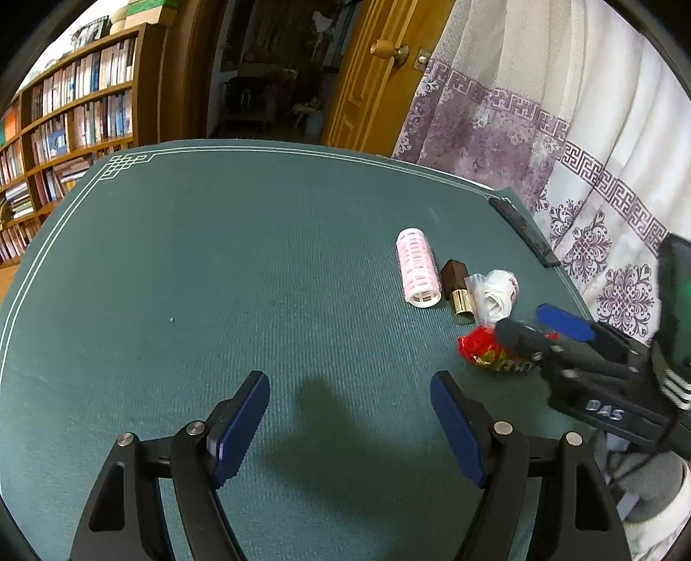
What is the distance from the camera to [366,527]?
104 millimetres

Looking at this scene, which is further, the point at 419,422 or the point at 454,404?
the point at 419,422

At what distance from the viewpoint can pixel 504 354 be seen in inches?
6.39

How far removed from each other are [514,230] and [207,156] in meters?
0.481

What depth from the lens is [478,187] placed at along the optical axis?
44.7cm

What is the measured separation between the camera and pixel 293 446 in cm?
12.3

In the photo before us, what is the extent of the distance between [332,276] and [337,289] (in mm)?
12

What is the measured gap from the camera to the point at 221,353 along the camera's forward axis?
0.142m

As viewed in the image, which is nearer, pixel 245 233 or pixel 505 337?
pixel 505 337

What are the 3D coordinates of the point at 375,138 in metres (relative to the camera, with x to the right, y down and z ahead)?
(0.066, -0.433, 0.599)

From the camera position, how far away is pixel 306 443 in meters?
0.126

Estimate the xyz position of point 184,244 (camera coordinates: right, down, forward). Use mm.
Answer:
(-132, -48, 179)

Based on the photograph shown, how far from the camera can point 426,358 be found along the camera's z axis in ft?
0.587

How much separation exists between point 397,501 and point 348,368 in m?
0.087

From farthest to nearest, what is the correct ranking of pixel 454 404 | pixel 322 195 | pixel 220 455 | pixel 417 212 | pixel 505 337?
pixel 417 212 > pixel 322 195 > pixel 505 337 > pixel 454 404 > pixel 220 455

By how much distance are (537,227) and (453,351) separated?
41.6cm

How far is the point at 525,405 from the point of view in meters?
0.175
